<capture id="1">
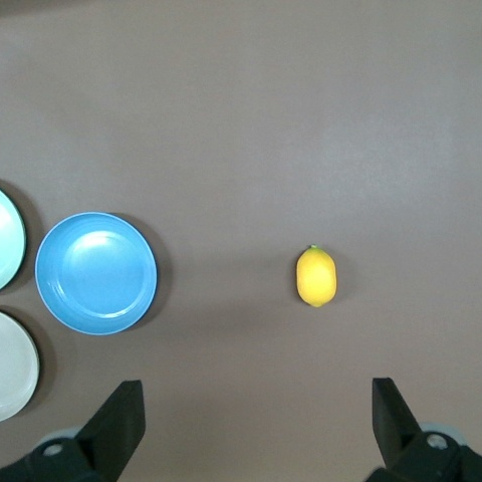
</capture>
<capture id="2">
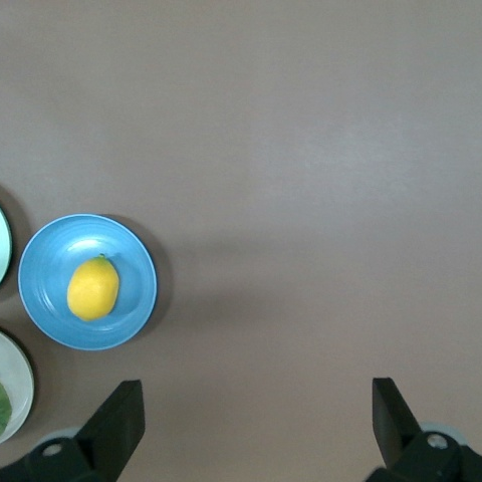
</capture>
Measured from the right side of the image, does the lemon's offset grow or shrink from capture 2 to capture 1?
shrink
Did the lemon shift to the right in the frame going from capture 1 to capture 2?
no
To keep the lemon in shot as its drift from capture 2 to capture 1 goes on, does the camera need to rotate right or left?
right
